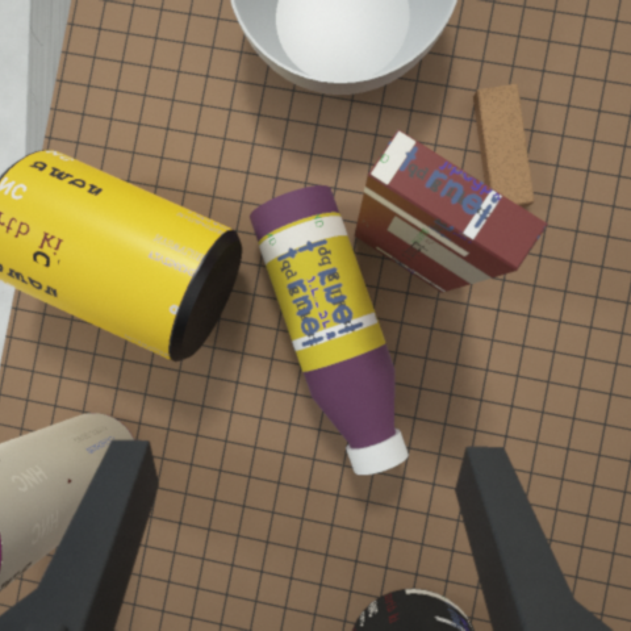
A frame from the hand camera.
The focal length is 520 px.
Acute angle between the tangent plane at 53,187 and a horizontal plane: 30°
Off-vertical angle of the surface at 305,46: 90°
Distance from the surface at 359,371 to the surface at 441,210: 4 inches
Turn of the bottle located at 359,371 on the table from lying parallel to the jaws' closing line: 70°
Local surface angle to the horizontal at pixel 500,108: 0°
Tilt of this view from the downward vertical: 2°
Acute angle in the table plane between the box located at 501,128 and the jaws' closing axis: 82°
